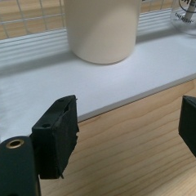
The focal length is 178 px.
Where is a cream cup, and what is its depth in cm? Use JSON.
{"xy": [101, 28], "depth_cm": 17.7}
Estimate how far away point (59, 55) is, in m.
0.219
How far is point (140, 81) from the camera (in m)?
0.201
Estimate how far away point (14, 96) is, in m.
0.177
